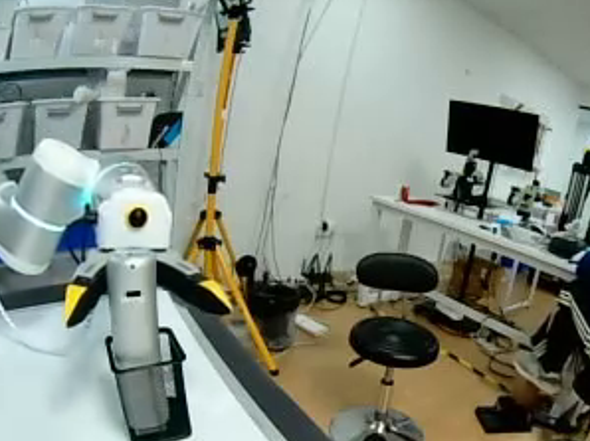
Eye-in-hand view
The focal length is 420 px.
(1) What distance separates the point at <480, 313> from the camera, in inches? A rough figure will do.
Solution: 93
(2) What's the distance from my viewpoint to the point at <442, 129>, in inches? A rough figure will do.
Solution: 139
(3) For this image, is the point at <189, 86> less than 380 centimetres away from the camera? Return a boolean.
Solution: True
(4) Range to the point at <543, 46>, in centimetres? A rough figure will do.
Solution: 377
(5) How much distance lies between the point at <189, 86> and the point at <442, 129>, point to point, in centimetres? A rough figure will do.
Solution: 228
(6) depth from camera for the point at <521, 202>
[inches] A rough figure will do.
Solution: 97
